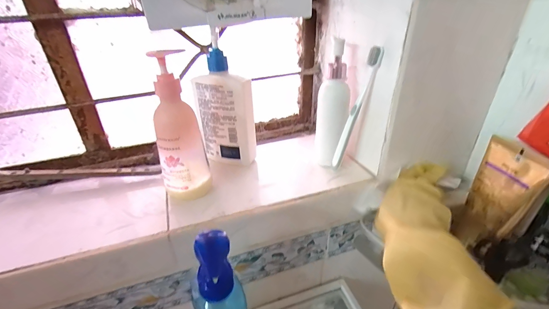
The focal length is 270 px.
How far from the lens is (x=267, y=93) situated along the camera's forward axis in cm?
51.6

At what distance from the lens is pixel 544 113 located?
32.3cm

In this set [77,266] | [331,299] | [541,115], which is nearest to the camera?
[77,266]

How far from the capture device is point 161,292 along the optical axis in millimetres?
359

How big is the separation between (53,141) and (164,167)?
0.230 meters

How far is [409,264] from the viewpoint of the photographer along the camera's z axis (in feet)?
0.918

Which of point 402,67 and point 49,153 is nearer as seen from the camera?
point 402,67

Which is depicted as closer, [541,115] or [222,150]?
[541,115]

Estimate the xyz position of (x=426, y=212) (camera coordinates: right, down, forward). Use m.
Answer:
(0.176, 0.067, 0.322)

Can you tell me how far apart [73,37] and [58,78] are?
0.212ft

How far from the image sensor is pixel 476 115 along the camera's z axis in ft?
1.383

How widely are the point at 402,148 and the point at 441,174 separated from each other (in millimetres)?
72

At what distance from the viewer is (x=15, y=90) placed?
378 millimetres

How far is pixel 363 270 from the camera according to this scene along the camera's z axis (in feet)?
1.684

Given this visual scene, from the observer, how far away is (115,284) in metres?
0.326

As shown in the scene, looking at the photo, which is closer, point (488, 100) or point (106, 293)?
point (106, 293)

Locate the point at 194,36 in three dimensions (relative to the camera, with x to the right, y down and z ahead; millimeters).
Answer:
(-118, -174, 402)

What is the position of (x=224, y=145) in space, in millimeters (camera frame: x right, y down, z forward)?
(-80, -15, 437)

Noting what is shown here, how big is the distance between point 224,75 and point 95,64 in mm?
212

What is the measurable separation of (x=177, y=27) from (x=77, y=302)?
0.382 m

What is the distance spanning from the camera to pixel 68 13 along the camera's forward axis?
0.366 meters

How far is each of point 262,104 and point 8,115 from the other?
1.247 ft

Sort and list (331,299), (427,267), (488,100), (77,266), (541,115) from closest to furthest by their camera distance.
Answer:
(427,267) < (77,266) < (541,115) < (488,100) < (331,299)
